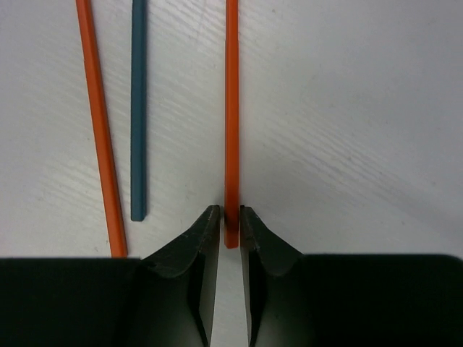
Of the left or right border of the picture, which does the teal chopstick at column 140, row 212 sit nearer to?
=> Left
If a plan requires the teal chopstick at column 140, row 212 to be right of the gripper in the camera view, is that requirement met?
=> No
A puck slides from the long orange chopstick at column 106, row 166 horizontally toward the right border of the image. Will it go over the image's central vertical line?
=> Yes
